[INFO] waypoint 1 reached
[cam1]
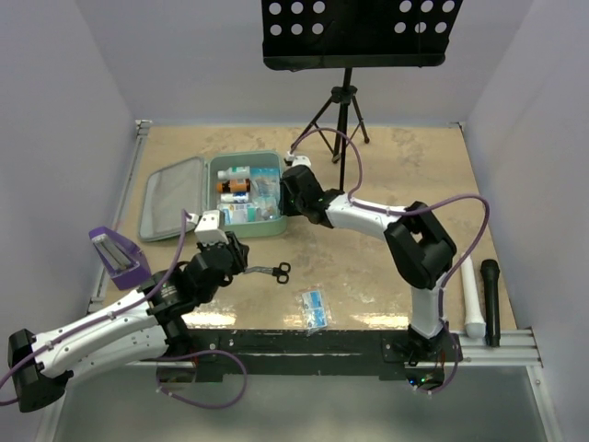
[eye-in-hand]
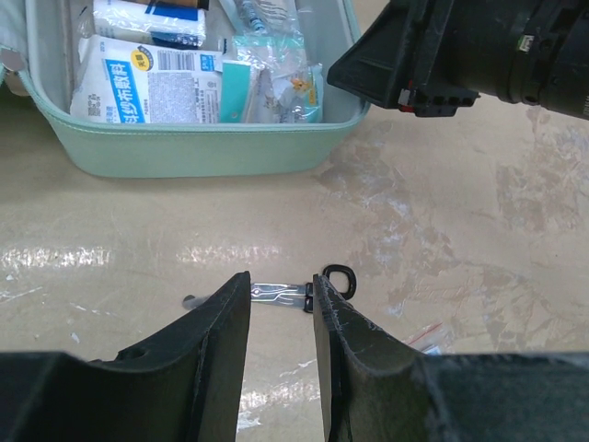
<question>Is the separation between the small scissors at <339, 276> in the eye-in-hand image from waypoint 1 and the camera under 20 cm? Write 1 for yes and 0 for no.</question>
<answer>0</answer>
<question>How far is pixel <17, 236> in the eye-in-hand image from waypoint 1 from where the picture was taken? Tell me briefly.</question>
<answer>Maybe 25.2 cm.</answer>
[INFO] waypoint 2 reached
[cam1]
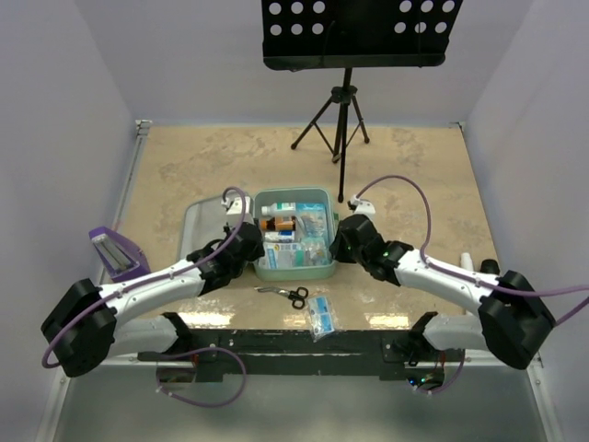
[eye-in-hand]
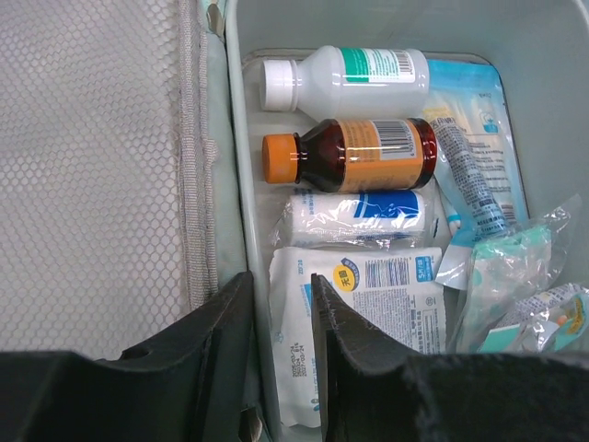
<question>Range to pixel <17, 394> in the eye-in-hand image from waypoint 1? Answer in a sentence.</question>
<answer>It's 3.1 cm away.</answer>
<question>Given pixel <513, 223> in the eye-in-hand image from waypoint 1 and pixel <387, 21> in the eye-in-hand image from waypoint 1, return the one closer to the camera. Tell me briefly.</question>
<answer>Looks like pixel <387, 21> in the eye-in-hand image from waypoint 1.</answer>
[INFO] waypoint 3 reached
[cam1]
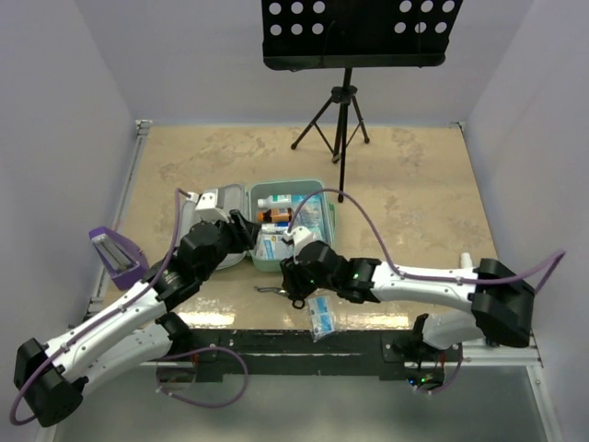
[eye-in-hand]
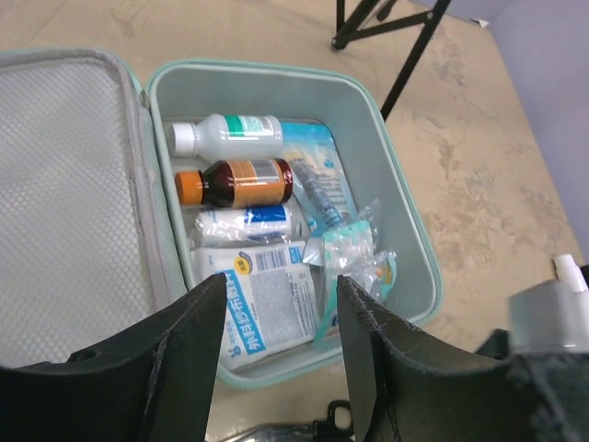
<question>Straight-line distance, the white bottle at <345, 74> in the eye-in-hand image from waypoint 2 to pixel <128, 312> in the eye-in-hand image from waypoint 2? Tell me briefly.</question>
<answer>Close to 16.8 cm.</answer>
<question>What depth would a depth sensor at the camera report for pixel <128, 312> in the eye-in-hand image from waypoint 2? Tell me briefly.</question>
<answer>About 14.0 cm.</answer>
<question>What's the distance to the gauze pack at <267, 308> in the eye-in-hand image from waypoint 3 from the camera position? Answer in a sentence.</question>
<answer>It's roughly 30.8 cm from the lens.</answer>
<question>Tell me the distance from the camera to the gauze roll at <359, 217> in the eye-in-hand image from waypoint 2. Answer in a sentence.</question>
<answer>Its depth is about 20.9 cm.</answer>
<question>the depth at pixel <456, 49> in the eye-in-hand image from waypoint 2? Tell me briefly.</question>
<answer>About 26.9 cm from the camera.</answer>
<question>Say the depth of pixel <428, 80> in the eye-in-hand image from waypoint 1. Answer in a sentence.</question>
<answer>I'd estimate 22.3 cm.</answer>
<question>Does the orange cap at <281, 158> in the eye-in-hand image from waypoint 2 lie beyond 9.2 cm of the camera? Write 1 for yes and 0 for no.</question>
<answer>1</answer>
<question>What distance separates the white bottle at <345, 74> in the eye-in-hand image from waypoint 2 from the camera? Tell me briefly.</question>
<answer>Roughly 20.8 cm.</answer>
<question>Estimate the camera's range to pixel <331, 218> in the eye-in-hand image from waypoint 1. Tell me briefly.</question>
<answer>Approximately 34.0 cm.</answer>
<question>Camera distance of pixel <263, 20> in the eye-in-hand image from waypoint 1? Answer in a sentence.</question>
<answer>The camera is 31.8 cm from pixel <263, 20> in the eye-in-hand image from waypoint 1.</answer>
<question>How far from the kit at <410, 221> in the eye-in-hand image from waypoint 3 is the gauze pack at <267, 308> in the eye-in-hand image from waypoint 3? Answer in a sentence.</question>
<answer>It comes to 15.8 cm.</answer>
